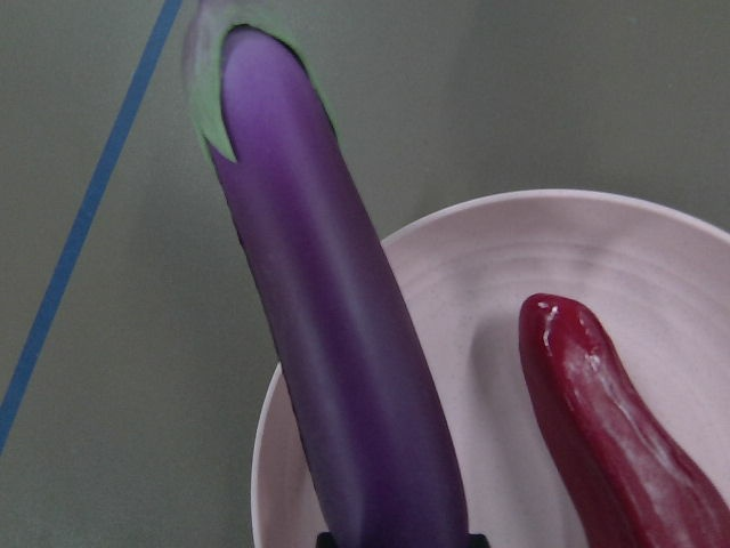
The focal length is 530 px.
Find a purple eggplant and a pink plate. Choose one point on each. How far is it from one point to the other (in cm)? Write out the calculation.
Purple eggplant: pixel (373, 428), depth ≈ 12.0 cm
Pink plate: pixel (647, 265), depth ≈ 18.4 cm
Offset in the image plane ≈ 10.4 cm
Depth offset = 18.4 − 12.0 = 6.4 cm
Distance = √(offset in the image plane² + depth offset²) = √(10.4² + 6.4²) = 12.2 cm
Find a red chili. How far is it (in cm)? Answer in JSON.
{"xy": [640, 493], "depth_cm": 15.1}
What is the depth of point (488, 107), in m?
0.22
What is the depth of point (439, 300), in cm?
20.2
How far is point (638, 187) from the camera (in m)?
0.20
